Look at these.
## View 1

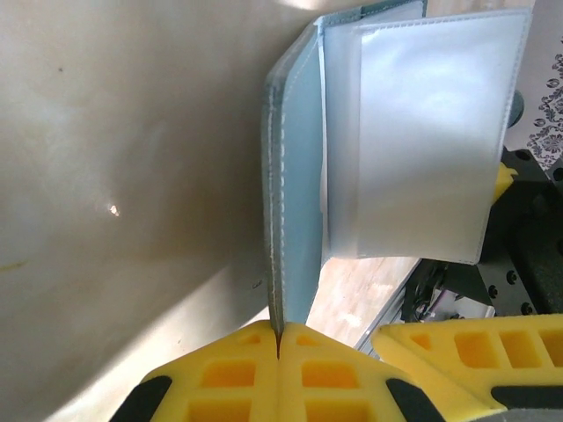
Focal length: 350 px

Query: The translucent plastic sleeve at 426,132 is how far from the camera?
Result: 0.116 metres
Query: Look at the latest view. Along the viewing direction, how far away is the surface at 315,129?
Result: 0.107 metres
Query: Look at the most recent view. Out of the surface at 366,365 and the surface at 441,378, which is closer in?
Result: the surface at 366,365
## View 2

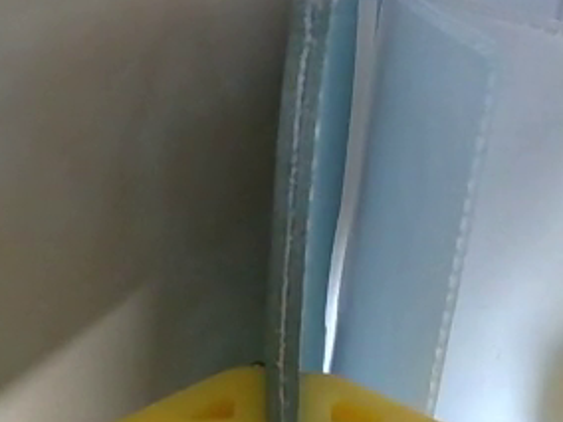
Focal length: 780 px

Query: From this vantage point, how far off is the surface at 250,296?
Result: 0.134 metres
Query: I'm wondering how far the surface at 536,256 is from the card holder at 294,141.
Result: 0.036 metres
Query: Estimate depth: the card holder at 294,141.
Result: 0.087 metres
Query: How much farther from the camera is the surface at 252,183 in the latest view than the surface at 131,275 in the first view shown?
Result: 0.039 metres
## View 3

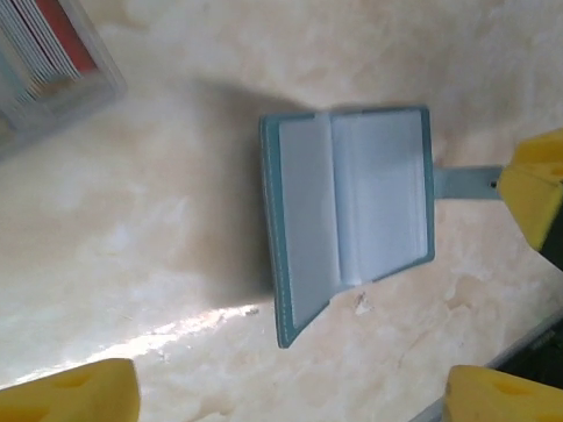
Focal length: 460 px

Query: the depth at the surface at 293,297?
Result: 0.212 metres
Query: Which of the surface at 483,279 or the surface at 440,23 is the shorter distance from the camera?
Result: the surface at 440,23
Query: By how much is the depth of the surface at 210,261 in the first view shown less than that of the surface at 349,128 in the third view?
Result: 0.147 metres
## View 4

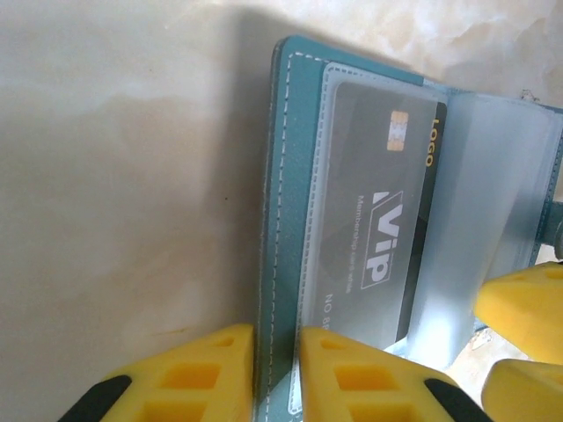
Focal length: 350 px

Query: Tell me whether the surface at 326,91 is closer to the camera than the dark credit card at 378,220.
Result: yes
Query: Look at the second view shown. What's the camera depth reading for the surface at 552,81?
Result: 0.089 metres
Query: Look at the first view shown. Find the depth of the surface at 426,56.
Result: 0.105 metres
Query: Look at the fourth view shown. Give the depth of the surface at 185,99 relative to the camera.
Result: 0.077 metres
